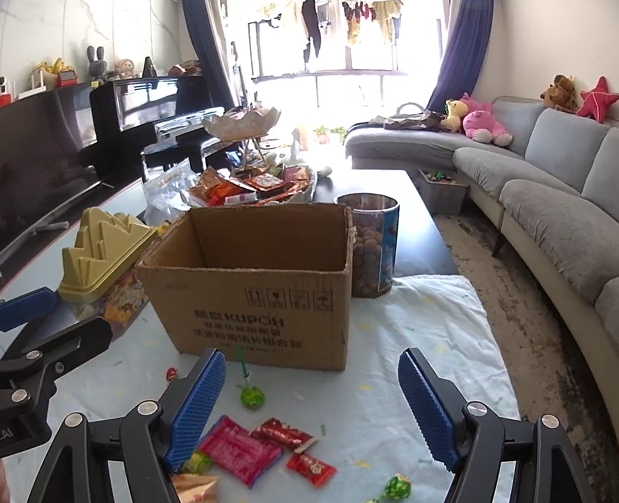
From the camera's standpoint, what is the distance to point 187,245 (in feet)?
1.258

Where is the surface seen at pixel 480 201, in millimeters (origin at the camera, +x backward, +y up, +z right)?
(-1325, 292, 928)

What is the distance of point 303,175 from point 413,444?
0.569m

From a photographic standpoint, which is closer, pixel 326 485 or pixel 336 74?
pixel 326 485

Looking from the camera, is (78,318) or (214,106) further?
(214,106)

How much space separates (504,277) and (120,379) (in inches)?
53.80

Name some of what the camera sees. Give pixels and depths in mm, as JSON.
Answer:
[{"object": "red packet", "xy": [310, 469], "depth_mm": 201}]

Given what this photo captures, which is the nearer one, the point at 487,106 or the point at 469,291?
the point at 469,291

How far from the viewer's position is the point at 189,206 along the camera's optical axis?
63.5cm

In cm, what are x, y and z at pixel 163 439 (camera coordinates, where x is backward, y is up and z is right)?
(-5.8, -5.1, -4.1)

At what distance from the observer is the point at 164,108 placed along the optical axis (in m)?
1.871

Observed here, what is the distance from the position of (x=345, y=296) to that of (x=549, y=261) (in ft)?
2.965

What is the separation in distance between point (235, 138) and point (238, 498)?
63.7 centimetres

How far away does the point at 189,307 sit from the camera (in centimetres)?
28.6

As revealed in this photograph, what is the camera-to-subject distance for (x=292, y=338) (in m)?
0.287

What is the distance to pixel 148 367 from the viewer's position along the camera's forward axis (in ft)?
1.066

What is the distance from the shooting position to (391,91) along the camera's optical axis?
351.4 cm

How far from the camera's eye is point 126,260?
39.3 cm
